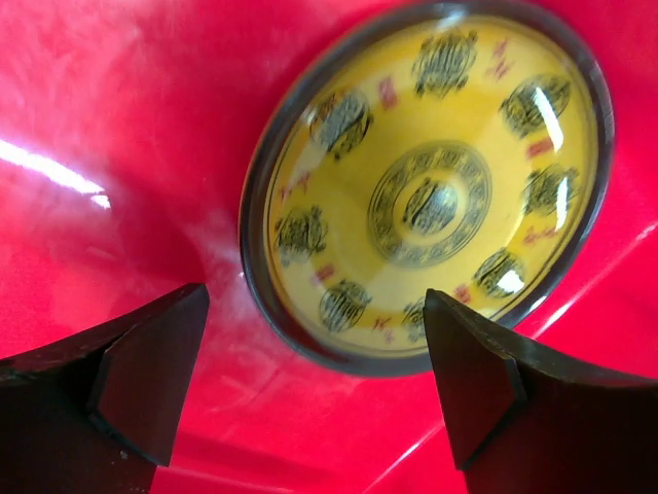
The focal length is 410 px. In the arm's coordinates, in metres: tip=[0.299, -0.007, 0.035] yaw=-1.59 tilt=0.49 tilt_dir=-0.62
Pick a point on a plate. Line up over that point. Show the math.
Plate: pixel (435, 159)
Going straight down, the gripper lands at: (304, 278)
Error right in the image ≈ 0.052 m
Error up in the image ≈ 0.045 m
Image right, in the arm's axes = (cos(yaw), sin(yaw)) = (cos(-1.59), sin(-1.59)) = (-0.019, -1.000)
Image up, in the arm's axes = (-sin(yaw), cos(yaw)) = (1.000, -0.019)
Move = error right × image right + error up × image up = 0.052 × (-0.019, -1.000) + 0.045 × (1.000, -0.019) = (0.044, -0.053) m
Target = tip + move = (0.299, -0.007) + (0.044, -0.053) = (0.343, -0.060) m
Distance to move = √(0.044² + (-0.053)²) = 0.069 m
Lined up before moving (within 0.02 m)? 0.069 ≥ 0.02, so no
